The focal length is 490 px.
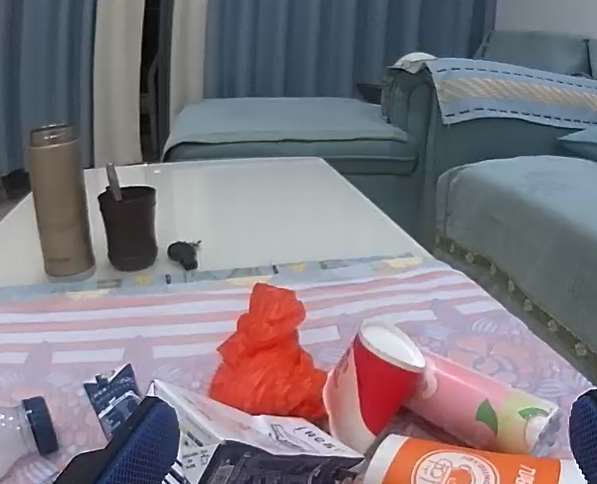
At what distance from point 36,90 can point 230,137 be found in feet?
4.497

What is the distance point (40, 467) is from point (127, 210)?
35.0 cm

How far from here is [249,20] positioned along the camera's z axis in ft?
7.123

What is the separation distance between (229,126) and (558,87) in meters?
0.976

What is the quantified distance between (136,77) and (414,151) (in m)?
1.441

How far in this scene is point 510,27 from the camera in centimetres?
221.9

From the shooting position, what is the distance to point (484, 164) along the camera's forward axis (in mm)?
1111

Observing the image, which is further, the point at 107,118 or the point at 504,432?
the point at 107,118

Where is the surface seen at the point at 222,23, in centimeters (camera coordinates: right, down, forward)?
(-38.7, -103.4, 215.9)

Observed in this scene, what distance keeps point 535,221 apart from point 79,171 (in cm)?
79.3

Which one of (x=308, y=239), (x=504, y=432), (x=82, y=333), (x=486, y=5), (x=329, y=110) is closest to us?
(x=504, y=432)

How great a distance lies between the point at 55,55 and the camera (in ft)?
6.529

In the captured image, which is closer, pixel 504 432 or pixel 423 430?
pixel 504 432

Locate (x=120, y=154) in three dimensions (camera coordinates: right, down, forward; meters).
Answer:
(-0.865, -0.419, 2.238)

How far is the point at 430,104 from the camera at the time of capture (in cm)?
128.4

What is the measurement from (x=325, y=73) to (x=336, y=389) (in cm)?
220.9

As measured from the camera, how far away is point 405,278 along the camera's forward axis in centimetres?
55.9

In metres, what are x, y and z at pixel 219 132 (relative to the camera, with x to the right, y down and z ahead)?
(-0.222, -0.300, 1.322)

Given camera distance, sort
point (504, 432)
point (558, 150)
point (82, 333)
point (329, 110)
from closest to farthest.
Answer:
point (504, 432) < point (82, 333) < point (558, 150) < point (329, 110)

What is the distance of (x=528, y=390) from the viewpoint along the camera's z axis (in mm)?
361

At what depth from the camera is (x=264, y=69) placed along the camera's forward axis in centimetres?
227.4

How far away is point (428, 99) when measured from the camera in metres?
1.281

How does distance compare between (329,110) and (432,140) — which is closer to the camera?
(432,140)
